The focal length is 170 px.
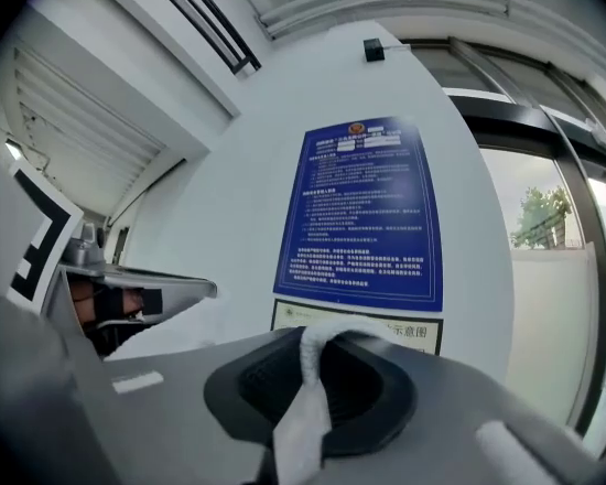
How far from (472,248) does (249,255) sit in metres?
0.443

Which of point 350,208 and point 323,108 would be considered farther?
point 323,108

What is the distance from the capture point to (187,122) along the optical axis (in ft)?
2.107

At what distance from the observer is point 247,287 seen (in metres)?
0.363

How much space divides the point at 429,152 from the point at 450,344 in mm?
358

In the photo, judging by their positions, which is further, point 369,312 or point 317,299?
point 317,299

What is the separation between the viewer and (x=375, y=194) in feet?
0.950

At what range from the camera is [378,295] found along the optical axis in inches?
9.30

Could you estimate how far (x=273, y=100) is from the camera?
0.660 m

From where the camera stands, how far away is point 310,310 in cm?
28.0

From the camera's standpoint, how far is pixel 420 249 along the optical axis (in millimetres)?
227

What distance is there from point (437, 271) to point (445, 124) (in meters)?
0.359

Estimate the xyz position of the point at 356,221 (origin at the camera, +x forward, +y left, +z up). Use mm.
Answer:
(291, -96, 40)

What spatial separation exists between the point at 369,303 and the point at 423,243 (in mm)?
132

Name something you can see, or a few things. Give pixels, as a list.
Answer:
- cloth (298, 432)

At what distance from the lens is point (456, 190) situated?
223 mm

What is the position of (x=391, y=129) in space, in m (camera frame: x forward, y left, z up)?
(0.319, -0.203, 0.271)

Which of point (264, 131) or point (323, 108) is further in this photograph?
point (264, 131)
